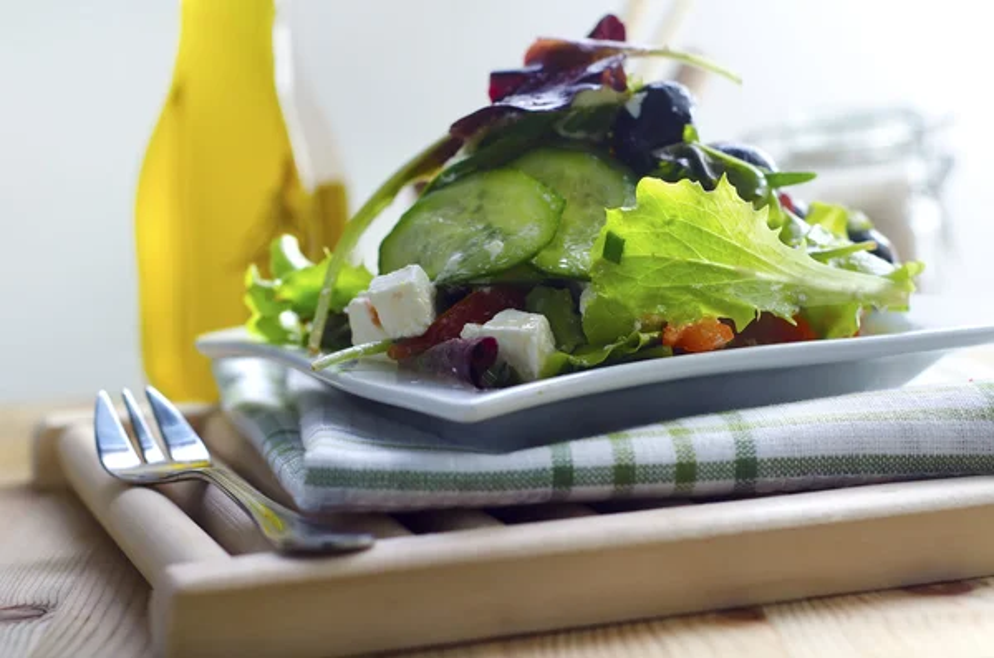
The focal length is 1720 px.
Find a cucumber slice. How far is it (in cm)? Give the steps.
Pixel: (474, 227)
Endpoints: (380, 256), (562, 201)
Size in the image = √((562 − 380)² + (256 − 201)²) = 190 px
Actual size ≈ 5.5 cm
Depth = focal length × actual size / size in the image = 1720 × 5.5 / 190 = 49.8 cm
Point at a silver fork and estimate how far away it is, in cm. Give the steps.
Pixel: (204, 469)
Endpoints: (95, 413), (360, 549)
Size in the image = √((360 − 95)² + (549 − 413)²) = 298 px
Actual size ≈ 8.2 cm
Depth = focal length × actual size / size in the image = 1720 × 8.2 / 298 = 47.3 cm
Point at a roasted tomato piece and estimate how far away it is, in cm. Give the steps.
Pixel: (461, 319)
Endpoints: (390, 357), (521, 289)
Size in the image = √((521 − 390)² + (357 − 289)²) = 148 px
Actual size ≈ 4.1 cm
Depth = focal length × actual size / size in the image = 1720 × 4.1 / 148 = 47.6 cm
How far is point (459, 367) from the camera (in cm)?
44.9
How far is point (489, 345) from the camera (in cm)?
44.7
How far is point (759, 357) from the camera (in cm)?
44.4
